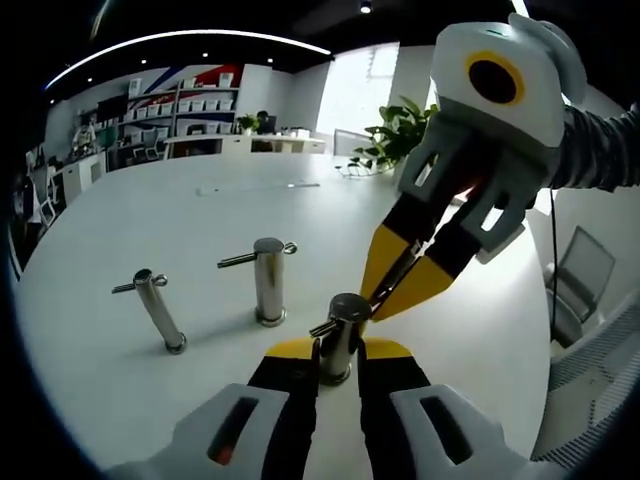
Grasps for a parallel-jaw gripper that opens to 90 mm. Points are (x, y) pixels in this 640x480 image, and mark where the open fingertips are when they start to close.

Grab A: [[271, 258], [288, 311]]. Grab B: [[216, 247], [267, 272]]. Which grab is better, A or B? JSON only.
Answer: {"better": "A", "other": "finger_hits_object"}

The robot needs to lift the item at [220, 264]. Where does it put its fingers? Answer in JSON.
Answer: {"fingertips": [[200, 305], [307, 266]]}

